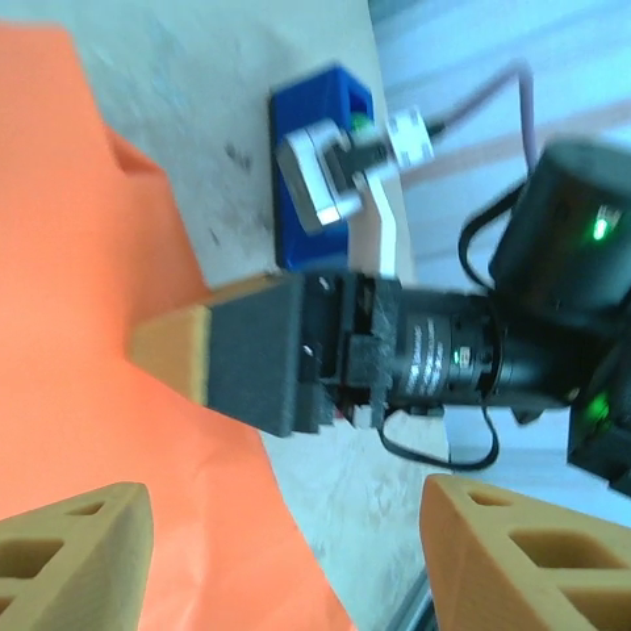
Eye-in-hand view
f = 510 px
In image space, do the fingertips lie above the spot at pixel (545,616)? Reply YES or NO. YES
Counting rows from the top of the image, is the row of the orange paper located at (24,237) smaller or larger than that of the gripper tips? smaller
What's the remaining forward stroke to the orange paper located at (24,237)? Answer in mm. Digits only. 92
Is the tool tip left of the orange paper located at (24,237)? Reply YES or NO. NO
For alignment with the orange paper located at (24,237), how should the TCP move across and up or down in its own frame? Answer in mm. left: 85, up: 20
